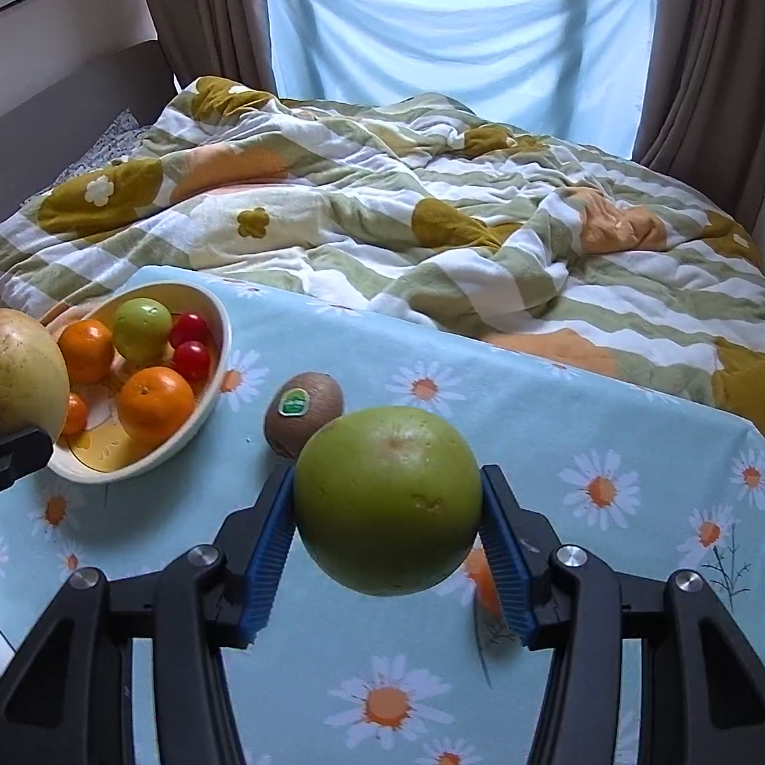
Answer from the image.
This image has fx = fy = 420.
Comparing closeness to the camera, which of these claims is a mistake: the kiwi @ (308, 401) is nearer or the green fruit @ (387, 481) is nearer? the kiwi is nearer
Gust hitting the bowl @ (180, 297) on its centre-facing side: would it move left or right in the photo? left
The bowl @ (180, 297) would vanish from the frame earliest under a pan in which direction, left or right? right
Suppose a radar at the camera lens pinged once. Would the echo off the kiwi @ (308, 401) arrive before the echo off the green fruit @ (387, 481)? no
